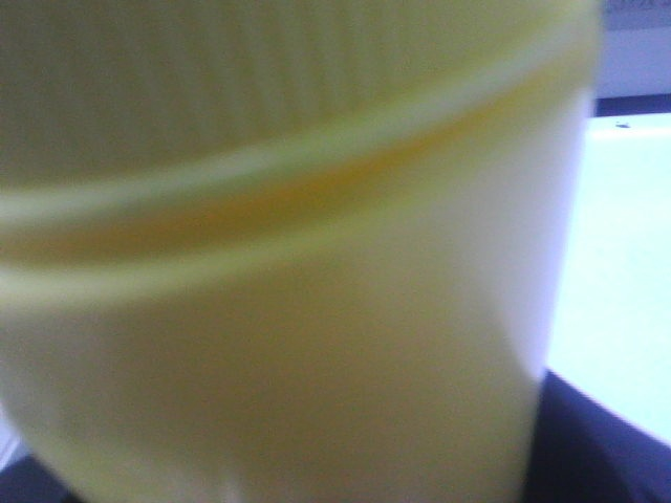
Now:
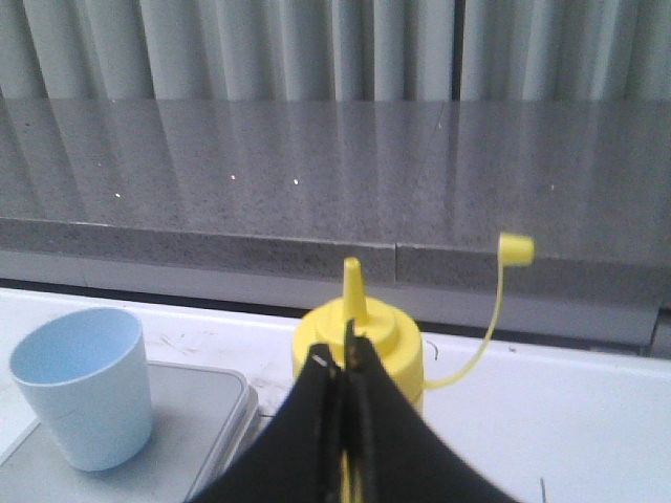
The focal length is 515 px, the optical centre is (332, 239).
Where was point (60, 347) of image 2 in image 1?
out of view
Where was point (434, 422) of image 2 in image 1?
[500, 279]
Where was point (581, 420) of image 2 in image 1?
out of view
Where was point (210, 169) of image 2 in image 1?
out of view
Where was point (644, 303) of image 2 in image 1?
out of view
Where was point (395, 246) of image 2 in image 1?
out of view
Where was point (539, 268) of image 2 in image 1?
out of view
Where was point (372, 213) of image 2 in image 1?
out of view
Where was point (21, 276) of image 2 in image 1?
out of view
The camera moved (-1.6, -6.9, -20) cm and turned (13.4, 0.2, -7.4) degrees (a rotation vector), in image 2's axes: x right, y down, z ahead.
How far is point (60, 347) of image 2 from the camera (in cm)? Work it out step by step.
Match in image 1: out of view, so can't triangulate
Depth by eye ≈ 33.0 cm
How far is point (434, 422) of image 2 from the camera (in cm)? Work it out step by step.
Match in image 1: (500, 279)
Lens distortion: small
Without the rotation = (500, 279) rotated by (-13.4, -0.2, 7.4) degrees = (492, 427)
Parallax in x = 492 − 434 = 58 px
Pixels from centre = 492 − 332 = 160 px
Depth = (focal length × move right − pixels from centre × move ahead) ÷ parallax = (515 × (-1.6) − 160 × (-20)) ÷ 58 = (-824 − (-3200)) ÷ 58 = 2376 ÷ 58 = 41.0 cm
